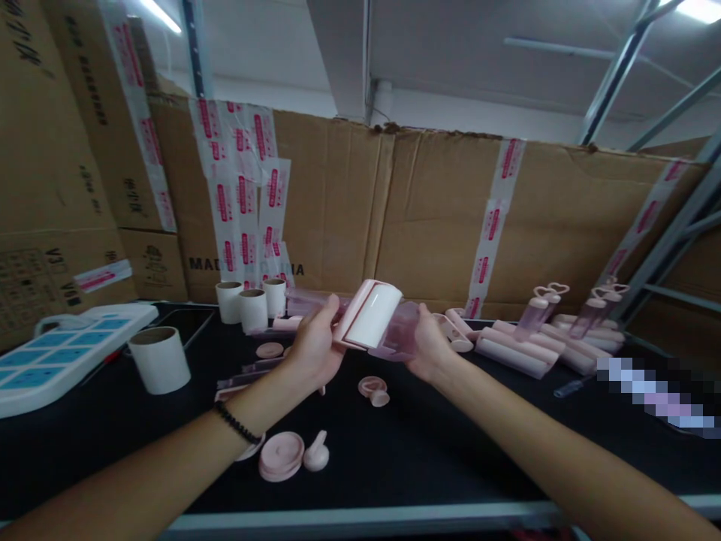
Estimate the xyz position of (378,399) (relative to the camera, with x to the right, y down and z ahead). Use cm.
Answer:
(2.3, 21.6, 30.4)

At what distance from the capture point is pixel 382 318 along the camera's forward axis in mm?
313

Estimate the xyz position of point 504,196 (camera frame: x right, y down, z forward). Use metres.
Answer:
(0.292, -0.196, 0.479)

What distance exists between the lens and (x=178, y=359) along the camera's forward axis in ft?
1.026

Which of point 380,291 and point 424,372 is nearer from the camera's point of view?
point 424,372

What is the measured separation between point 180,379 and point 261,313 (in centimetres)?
16.5

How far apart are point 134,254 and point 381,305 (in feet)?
1.725

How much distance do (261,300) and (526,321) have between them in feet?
1.513

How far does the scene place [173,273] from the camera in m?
0.536

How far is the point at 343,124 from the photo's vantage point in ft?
1.366

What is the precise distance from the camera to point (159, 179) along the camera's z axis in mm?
451

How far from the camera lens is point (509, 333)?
0.420m

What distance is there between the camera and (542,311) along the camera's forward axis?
1.222 ft

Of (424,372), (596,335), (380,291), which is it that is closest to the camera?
(424,372)

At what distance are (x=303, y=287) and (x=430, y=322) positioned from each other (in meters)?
0.332

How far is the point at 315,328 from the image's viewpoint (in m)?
0.276

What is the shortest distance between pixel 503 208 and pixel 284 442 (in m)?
0.598

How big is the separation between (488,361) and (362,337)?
29.7 cm

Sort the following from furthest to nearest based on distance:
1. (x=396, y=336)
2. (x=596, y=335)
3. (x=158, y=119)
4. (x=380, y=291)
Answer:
(x=596, y=335) > (x=158, y=119) > (x=396, y=336) > (x=380, y=291)

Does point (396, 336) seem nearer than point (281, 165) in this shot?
Yes

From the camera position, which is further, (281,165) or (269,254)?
(269,254)

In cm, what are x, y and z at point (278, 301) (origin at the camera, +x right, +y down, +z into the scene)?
(-16.2, 8.2, 49.8)

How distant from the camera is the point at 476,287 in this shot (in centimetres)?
56.5
